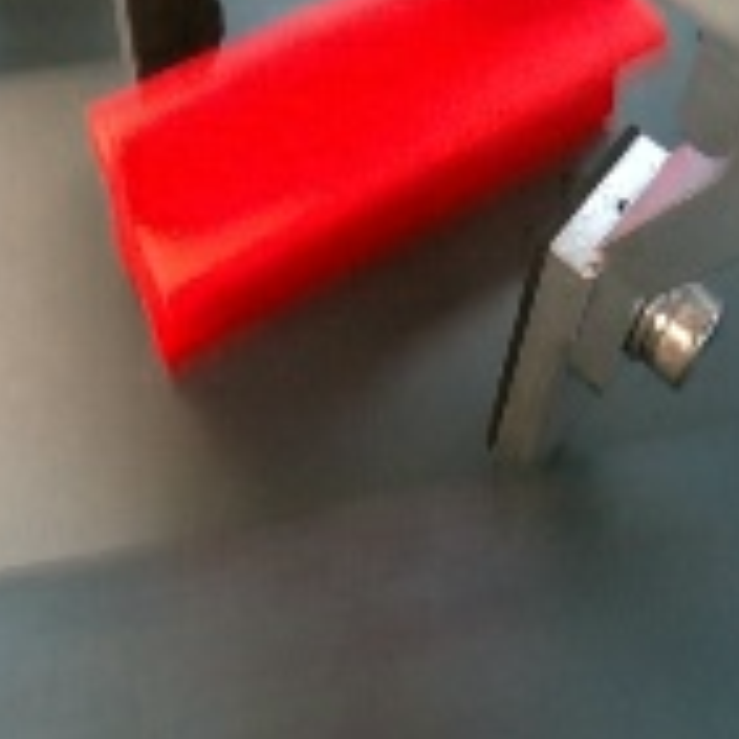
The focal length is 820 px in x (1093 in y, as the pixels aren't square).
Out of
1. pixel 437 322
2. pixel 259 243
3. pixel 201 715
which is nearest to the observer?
pixel 201 715

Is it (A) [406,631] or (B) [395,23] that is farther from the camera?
(B) [395,23]

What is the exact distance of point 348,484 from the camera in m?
0.135

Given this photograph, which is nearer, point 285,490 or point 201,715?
point 201,715

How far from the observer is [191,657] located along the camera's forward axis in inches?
3.47

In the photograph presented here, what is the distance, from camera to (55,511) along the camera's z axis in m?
0.127

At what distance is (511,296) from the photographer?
154 mm

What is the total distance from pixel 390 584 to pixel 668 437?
7.0 cm

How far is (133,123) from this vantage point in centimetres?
12.7

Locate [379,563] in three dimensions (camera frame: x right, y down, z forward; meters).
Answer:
(0.001, 0.017, 0.098)

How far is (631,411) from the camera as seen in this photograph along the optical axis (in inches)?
5.75

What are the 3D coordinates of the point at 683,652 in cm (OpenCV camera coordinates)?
(3.1, 2.1, 8.3)

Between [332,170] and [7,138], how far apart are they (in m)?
0.073

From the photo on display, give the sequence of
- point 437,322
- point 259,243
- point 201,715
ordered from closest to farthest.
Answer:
1. point 201,715
2. point 259,243
3. point 437,322

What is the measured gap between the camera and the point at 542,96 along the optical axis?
0.147 m

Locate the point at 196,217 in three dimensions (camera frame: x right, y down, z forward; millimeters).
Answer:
(-27, -18, 126)

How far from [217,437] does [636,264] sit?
0.069m

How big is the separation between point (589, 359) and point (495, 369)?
0.109 ft

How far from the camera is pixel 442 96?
14.2 cm

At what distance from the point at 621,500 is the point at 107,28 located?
0.133 m

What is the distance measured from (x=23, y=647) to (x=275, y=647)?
0.030 meters

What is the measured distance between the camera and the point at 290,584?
0.097m

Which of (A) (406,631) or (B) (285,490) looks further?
(B) (285,490)
